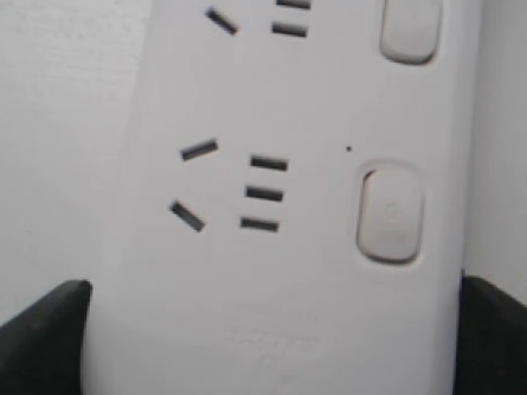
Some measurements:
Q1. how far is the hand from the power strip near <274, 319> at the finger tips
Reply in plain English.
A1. The power strip near <274, 319> lies roughly 23 mm from the fingertips.

